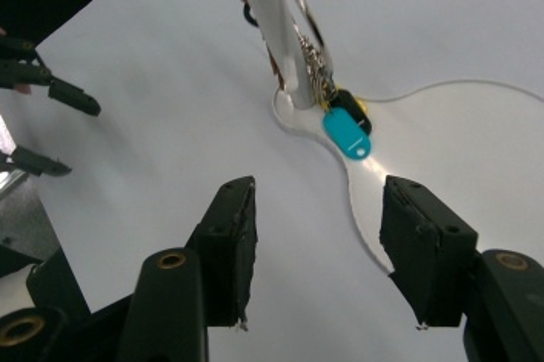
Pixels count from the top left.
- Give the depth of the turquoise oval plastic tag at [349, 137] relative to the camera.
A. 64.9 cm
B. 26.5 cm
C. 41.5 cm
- B
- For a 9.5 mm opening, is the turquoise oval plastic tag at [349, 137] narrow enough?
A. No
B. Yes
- A
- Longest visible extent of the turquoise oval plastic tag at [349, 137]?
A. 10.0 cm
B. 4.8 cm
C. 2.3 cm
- B
